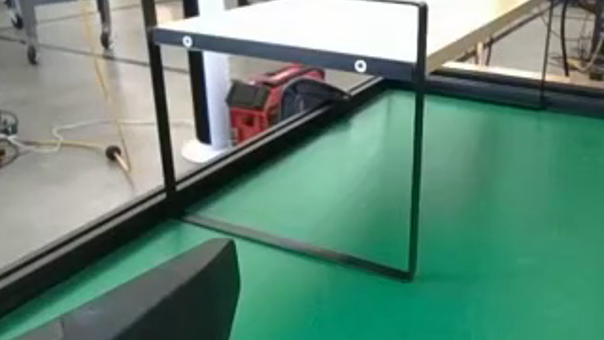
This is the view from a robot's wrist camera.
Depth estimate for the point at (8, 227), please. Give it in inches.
91 in
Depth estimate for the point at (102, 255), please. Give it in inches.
17 in
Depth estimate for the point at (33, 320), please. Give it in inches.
15 in
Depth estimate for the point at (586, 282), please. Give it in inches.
15 in
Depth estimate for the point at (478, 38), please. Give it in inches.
17 in
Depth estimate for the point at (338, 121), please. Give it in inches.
27 in
